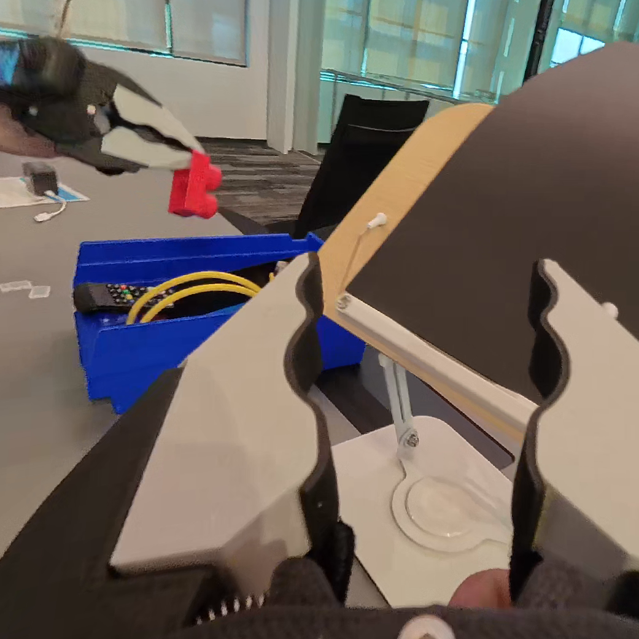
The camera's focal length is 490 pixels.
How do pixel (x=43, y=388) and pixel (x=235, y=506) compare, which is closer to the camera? pixel (x=235, y=506)
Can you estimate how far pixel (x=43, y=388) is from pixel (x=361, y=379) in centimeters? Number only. 31.7
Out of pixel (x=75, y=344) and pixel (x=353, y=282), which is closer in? pixel (x=353, y=282)
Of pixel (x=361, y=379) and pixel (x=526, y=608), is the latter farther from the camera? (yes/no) No.
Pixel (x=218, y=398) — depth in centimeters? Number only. 9.0
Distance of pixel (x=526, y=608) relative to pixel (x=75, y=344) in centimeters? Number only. 64.6
